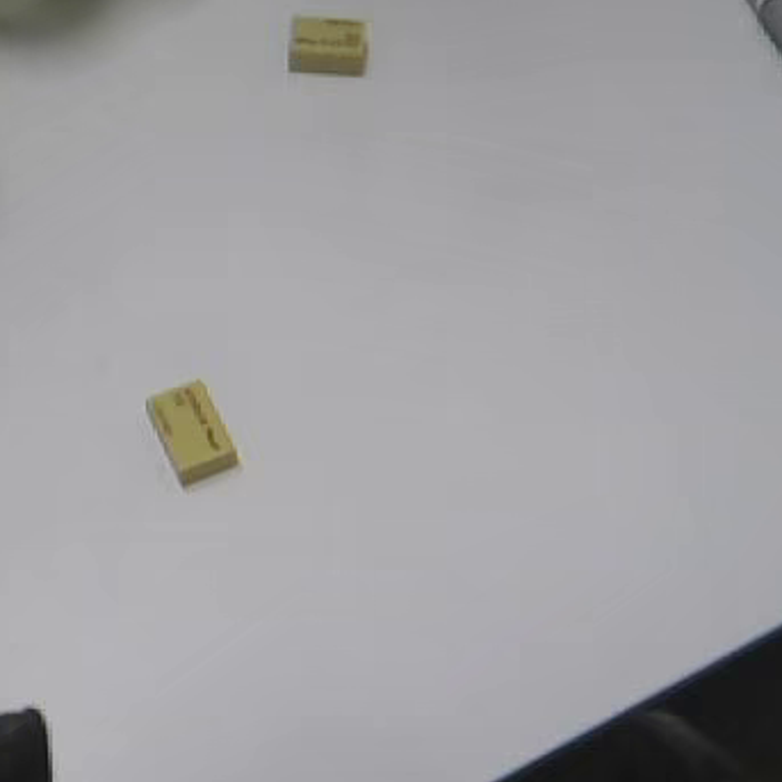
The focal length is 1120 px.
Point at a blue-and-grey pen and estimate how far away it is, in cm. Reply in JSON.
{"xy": [780, 21], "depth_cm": 49.2}
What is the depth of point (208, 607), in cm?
36.1
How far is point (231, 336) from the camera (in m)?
0.412
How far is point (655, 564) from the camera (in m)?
0.371
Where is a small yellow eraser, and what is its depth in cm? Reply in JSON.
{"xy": [329, 44], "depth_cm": 47.0}
